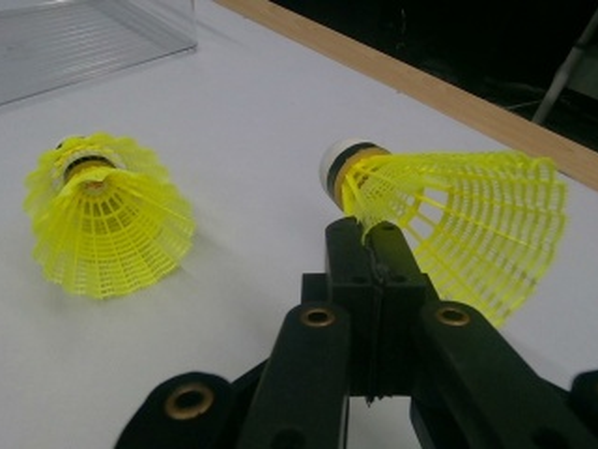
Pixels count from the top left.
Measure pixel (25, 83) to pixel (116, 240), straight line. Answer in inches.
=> Around 7.5 in.
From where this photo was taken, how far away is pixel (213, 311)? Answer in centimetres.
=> Roughly 19.9 cm.
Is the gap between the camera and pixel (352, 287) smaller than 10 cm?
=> yes
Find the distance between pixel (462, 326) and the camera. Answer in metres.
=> Somewhere near 0.066 m.
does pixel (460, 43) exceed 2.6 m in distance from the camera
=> no
